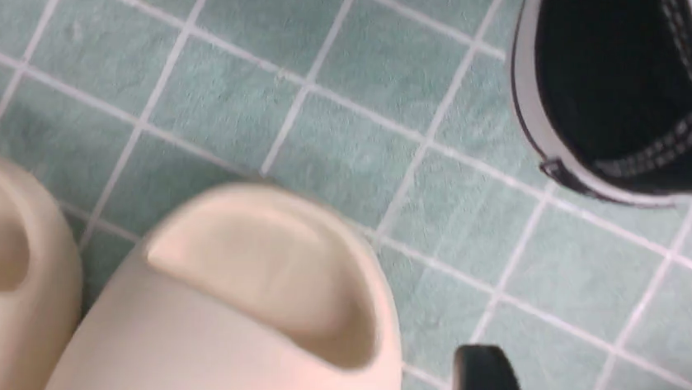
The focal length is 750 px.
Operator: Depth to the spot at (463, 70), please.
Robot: 10.9 inches
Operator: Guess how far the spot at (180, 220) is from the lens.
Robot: 9.8 inches
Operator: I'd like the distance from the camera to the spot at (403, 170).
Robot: 10.8 inches
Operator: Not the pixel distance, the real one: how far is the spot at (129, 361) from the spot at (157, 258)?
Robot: 1.6 inches
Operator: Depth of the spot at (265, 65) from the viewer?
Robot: 10.8 inches
